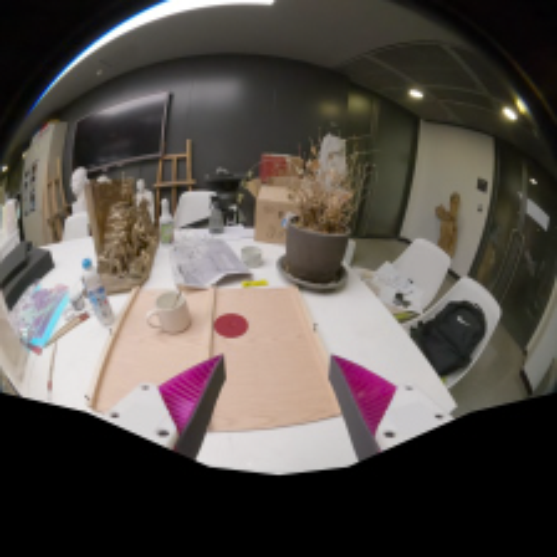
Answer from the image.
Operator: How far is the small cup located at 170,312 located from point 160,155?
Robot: Straight line: 235cm.
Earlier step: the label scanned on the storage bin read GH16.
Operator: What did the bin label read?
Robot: The storage bin's label read GH16.
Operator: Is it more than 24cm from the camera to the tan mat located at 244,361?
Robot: yes
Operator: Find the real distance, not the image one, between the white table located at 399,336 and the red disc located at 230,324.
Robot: They're about 50cm apart.
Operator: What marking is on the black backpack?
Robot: It has a small white swoosh logo on it.
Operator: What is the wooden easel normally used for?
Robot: It is used to hold up a canvas or drawing board while someone paints or draws.
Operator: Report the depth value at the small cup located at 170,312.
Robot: Close to 47cm.
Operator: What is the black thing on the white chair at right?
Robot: A backpack
